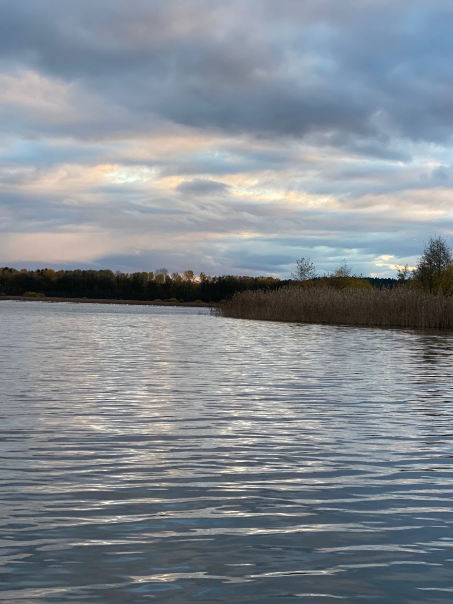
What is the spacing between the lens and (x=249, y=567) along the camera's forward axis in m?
4.99

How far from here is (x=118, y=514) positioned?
621cm

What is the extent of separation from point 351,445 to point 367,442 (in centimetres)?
29

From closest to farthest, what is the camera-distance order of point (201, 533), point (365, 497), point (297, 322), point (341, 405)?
point (201, 533) → point (365, 497) → point (341, 405) → point (297, 322)

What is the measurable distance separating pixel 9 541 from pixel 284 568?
192 centimetres

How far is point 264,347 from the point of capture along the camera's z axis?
27.8m

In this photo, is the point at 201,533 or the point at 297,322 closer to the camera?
the point at 201,533

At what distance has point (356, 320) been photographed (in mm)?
47565

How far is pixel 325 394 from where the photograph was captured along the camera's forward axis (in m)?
14.6

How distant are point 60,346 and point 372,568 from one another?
22.7m

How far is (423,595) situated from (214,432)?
5.74 m

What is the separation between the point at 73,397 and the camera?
44.1ft

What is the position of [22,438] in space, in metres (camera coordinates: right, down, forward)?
(-2.43, 1.64, 9.38)

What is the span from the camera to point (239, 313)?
60.0 metres

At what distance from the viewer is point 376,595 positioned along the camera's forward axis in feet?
15.0

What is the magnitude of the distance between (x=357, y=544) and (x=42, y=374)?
1264cm

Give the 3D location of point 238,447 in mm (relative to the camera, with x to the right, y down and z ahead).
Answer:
(138, 1705, 9151)

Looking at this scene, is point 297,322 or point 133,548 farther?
point 297,322

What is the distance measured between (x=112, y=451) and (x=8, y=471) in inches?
56.4

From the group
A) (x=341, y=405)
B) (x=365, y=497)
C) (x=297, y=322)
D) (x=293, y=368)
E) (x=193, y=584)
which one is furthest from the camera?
(x=297, y=322)

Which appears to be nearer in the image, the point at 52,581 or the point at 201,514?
the point at 52,581

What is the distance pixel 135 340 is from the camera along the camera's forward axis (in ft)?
106

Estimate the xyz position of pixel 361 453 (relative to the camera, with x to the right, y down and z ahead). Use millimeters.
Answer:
(1543, 1734, 8853)
